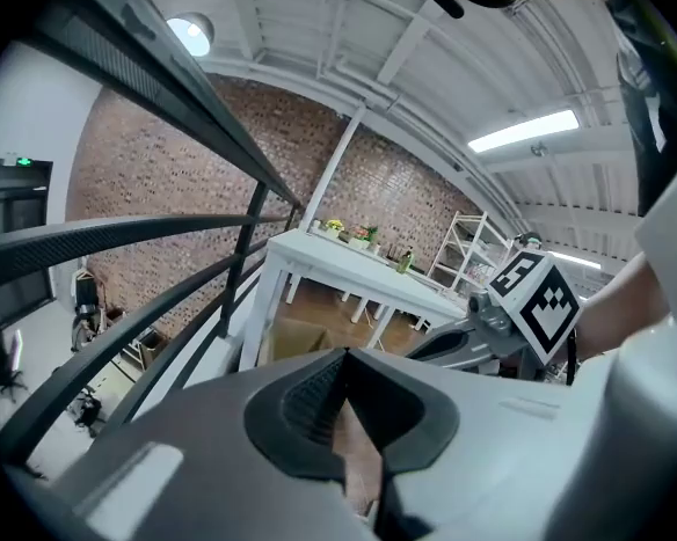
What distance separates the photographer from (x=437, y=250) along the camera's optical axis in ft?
8.471

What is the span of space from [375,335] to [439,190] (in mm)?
2399

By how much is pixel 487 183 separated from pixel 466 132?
829 mm

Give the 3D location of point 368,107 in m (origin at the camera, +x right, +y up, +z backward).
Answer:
(0.378, 2.154, -1.788)

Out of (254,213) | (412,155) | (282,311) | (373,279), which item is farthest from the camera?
(412,155)

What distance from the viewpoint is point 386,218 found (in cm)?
228.6

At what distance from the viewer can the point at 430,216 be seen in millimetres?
2390

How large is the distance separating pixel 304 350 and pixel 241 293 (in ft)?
1.722

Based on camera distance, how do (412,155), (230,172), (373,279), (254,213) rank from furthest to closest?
(412,155) → (230,172) → (254,213) → (373,279)

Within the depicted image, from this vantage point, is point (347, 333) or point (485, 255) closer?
point (347, 333)

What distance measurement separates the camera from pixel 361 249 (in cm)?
160.9

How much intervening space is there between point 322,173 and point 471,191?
2446mm

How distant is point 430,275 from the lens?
2631 millimetres

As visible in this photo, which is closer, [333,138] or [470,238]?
[333,138]

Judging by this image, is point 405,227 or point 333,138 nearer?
point 333,138

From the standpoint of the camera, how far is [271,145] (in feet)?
5.834

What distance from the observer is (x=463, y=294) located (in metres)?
2.767

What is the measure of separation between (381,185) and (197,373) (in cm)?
249.3

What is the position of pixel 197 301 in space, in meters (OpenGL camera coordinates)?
(-2.047, -0.458, -2.152)

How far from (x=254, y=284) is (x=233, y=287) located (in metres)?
0.534

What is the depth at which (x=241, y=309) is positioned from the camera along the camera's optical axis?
1028 mm

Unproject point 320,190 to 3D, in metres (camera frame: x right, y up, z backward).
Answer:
(-0.208, 0.919, -1.904)

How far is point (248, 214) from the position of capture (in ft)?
2.113
